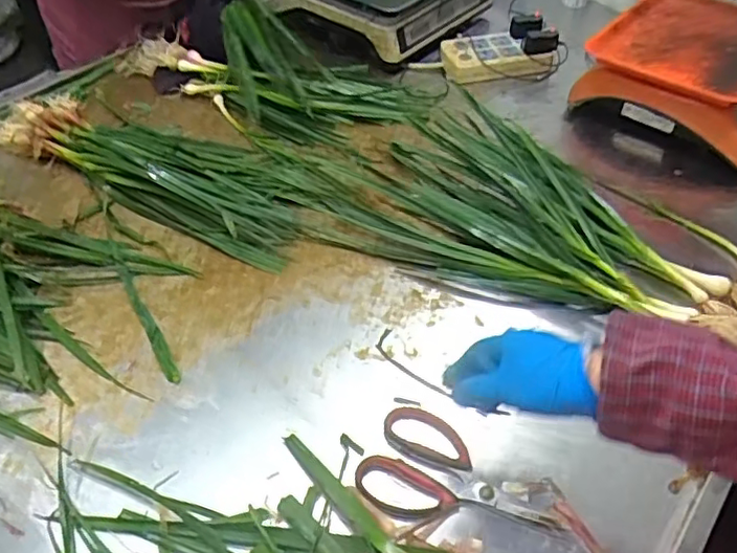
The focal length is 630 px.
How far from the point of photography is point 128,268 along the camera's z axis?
77.4cm

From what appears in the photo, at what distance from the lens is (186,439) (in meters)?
0.620

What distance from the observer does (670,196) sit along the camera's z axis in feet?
2.932

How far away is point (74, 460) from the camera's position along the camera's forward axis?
1.960 feet

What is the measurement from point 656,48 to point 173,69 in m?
0.754

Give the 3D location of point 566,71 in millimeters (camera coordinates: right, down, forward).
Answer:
(351, -362, 1100)

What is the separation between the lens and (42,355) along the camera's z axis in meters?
0.689

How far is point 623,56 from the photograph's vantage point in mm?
899

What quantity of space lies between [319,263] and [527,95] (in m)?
0.526

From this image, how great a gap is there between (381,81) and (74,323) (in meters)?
0.620

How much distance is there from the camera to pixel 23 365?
2.191 feet

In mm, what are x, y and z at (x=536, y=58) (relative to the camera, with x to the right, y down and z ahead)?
(290, -376, 1075)

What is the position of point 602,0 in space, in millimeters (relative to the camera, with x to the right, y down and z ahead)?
(472, -556, 1252)

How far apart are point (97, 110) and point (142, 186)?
0.265 metres

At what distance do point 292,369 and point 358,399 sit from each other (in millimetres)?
80

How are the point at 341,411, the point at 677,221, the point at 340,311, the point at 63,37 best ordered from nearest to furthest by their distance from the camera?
the point at 341,411, the point at 340,311, the point at 677,221, the point at 63,37

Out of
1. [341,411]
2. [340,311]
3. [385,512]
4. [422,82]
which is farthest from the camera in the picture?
[422,82]

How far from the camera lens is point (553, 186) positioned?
833 millimetres

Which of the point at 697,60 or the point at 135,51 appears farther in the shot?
the point at 135,51

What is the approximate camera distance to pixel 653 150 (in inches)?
37.42

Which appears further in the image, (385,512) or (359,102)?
(359,102)

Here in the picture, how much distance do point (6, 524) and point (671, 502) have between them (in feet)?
1.948
